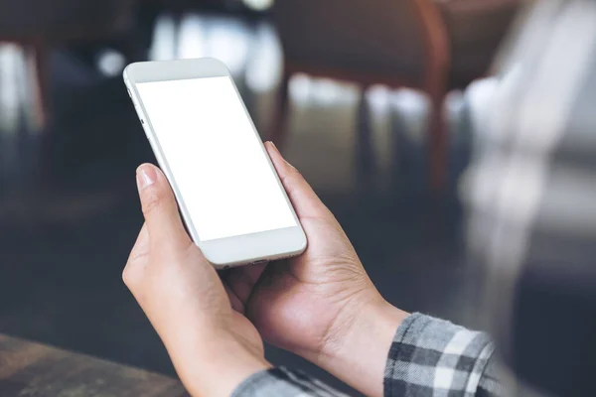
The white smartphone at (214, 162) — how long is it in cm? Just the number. 13.6
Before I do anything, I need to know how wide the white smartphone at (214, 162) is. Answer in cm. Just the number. 6.0
